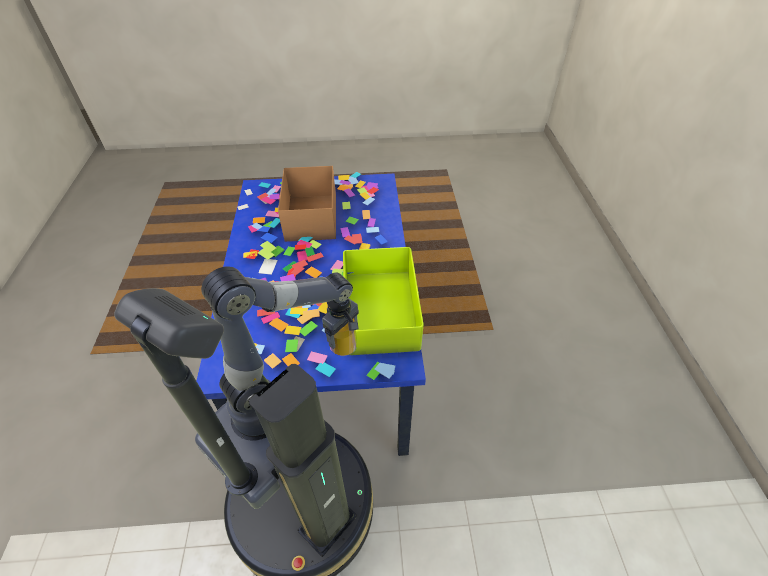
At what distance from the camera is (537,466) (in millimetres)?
2146

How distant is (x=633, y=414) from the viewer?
2.32 m

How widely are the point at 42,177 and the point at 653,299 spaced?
4263 mm

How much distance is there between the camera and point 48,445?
2.23m

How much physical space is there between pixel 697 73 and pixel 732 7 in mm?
302

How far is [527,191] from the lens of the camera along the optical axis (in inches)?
141.84

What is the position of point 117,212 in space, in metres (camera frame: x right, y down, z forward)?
(-2.006, -0.568, 3.454)

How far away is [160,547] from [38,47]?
11.869ft

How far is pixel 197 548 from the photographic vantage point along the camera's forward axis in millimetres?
1917

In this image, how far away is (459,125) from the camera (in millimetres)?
4123

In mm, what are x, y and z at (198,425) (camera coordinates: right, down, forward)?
(-400, 297, 990)

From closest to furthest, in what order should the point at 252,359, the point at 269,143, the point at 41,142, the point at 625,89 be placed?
the point at 252,359, the point at 625,89, the point at 41,142, the point at 269,143

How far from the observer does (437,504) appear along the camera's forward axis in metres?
2.03

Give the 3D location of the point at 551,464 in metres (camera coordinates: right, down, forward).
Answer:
(0.786, 0.828, 2.152)

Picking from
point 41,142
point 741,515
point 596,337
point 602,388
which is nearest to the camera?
point 741,515

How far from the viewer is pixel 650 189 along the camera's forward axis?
2.75m

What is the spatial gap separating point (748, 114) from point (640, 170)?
800mm

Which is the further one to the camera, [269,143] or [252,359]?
[269,143]

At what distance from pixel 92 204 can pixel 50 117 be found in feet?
2.38

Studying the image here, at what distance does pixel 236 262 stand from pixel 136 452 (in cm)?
105.8

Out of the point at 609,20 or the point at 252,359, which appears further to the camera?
the point at 609,20

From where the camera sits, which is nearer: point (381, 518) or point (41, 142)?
point (381, 518)

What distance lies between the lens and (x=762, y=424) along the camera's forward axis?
2051 millimetres
